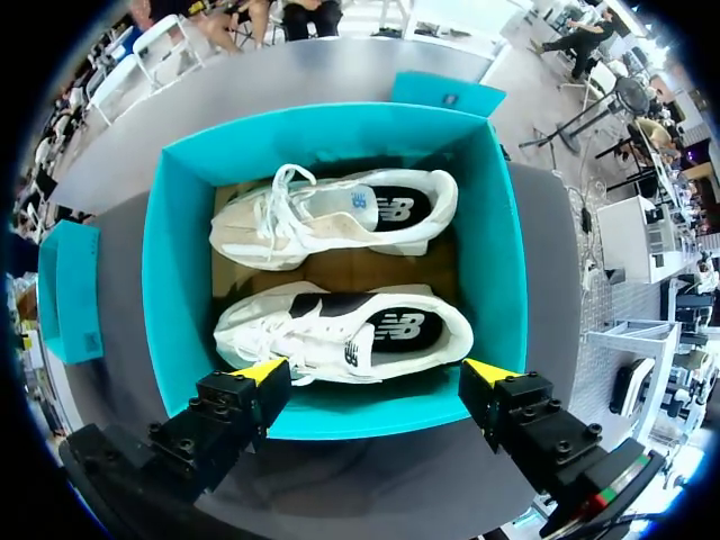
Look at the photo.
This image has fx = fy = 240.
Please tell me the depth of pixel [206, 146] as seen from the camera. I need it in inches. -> 7.2 inches.
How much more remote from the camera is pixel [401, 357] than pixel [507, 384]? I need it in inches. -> 6.8 inches.
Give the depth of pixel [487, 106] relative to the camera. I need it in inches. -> 26.0 inches.
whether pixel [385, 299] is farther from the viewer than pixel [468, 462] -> No.
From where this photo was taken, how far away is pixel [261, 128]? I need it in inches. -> 7.3 inches.
